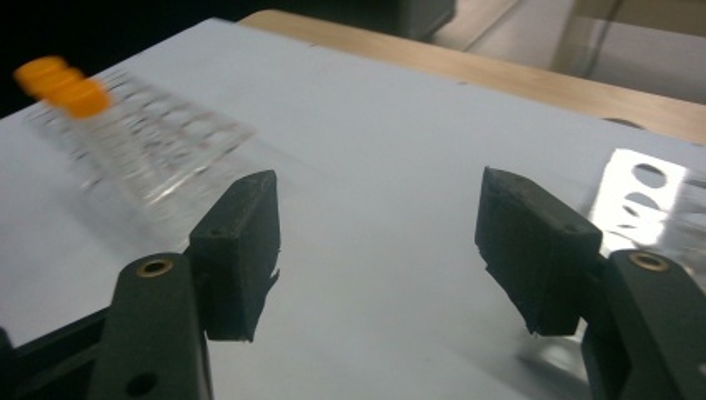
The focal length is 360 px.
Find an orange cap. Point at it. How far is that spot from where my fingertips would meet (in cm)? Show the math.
Where the fingertips would meet: at (381, 221), depth ≈ 11.2 cm
Orange cap: at (82, 97), depth ≈ 17.3 cm
Forward = object depth − fingertip depth = 17.3 − 11.2 = 6.1 cm
Right of the fingertips ≈ -13.9 cm
Down from the fingertips ≈ -5.6 cm
Total distance = √(forward² + right² + down²) = √(6.1² + (-13.9)² + (-5.6)²) = 16.2 cm
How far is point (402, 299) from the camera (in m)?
0.22
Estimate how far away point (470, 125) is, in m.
0.33
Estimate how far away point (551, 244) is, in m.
0.07
